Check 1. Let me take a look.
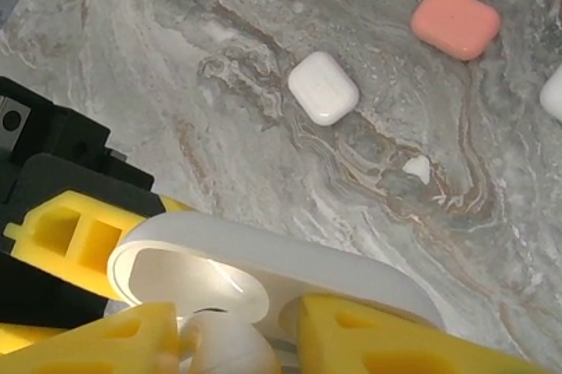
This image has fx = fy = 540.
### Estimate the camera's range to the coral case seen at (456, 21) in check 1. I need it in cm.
39.9 centimetres

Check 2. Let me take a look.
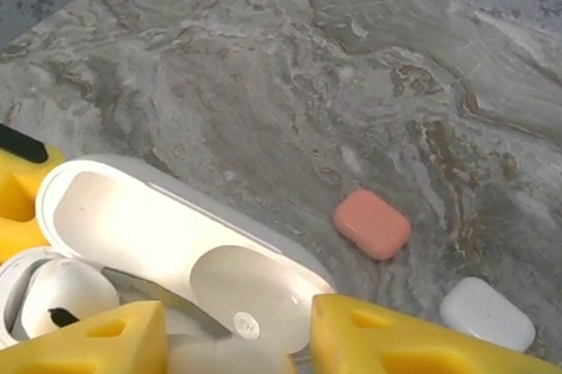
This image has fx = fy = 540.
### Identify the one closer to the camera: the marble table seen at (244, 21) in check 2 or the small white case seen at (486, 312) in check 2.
the small white case

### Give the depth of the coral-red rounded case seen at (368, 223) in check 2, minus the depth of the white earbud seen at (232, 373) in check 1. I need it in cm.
35.3 centimetres

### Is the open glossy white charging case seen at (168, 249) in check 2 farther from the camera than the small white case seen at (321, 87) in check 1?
no

